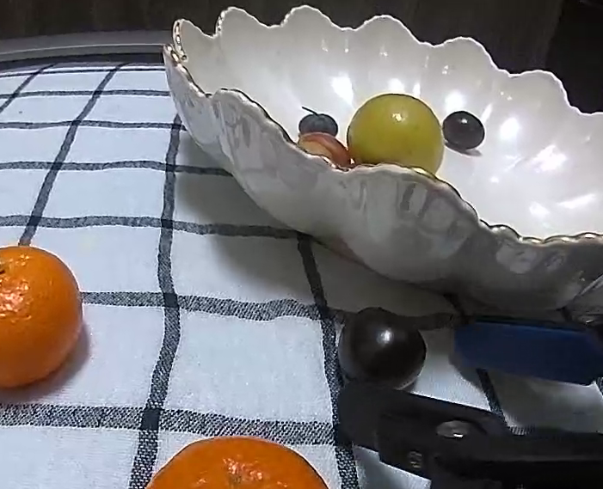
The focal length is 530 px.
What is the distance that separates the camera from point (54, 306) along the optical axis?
142 millimetres

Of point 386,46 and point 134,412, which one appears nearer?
point 134,412

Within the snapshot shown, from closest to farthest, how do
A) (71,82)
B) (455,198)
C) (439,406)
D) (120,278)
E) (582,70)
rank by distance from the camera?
(439,406) < (455,198) < (120,278) < (71,82) < (582,70)

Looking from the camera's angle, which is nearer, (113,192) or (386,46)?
(113,192)

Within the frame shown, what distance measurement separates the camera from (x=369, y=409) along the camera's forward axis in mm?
131

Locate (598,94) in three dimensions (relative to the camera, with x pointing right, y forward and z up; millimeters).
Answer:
(419, 653, 239)

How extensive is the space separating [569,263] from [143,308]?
0.475ft

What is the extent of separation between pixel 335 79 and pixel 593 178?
0.585 ft

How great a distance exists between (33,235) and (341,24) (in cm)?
65.1

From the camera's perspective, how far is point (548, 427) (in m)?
0.170

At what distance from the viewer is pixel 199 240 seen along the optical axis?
22.2cm

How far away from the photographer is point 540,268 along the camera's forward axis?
0.157m

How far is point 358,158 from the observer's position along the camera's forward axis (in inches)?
9.99

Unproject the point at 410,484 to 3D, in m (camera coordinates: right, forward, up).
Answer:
(0.034, 0.142, -0.069)

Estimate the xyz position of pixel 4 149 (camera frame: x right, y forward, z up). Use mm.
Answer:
(-163, 265, 63)

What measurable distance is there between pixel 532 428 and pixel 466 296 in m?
0.063

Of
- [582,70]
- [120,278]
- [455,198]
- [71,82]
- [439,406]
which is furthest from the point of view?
[582,70]

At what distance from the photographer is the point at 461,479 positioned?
9.1cm

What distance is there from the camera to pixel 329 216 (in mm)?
180

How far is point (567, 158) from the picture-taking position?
0.317 metres

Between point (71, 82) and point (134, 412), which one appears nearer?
point (134, 412)

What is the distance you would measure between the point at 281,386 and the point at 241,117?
8.8cm
